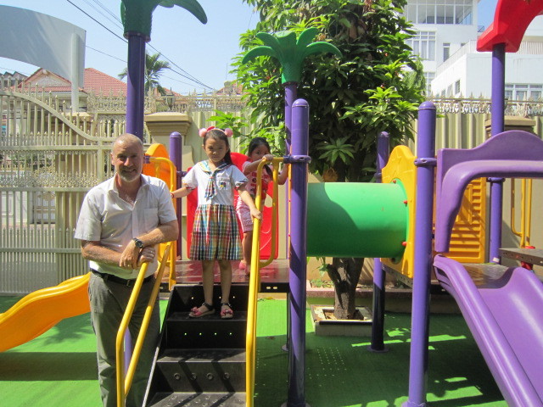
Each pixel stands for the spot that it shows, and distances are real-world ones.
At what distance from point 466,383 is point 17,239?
6766mm

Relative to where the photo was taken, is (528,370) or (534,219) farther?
(534,219)

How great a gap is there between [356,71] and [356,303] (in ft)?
11.3

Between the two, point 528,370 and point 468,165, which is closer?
point 528,370

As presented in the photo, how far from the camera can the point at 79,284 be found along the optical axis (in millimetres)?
4195

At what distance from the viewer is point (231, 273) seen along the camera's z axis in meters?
3.50

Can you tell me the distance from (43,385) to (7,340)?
23.7 inches

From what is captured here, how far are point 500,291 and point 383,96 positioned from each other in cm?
237

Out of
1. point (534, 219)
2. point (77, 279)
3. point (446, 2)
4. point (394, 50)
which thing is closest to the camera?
point (77, 279)

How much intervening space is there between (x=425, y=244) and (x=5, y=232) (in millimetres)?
6646

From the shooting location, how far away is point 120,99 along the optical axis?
12594mm

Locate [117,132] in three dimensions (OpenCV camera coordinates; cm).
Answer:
(-245, -113, 716)

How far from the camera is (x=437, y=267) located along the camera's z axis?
3.69 m

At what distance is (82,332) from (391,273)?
12.4ft

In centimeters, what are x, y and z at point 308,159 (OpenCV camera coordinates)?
(29, -35, 356)

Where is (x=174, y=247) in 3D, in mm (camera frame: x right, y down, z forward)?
(-847, 381, 3924)

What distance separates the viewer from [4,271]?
727 centimetres

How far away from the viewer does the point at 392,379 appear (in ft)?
14.0

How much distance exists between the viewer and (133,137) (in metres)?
2.83

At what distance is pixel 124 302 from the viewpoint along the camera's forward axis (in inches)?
114

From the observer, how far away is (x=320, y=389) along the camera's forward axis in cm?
404

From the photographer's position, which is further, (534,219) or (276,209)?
(534,219)

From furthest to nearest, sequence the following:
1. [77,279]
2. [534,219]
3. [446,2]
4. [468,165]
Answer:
[446,2], [534,219], [77,279], [468,165]
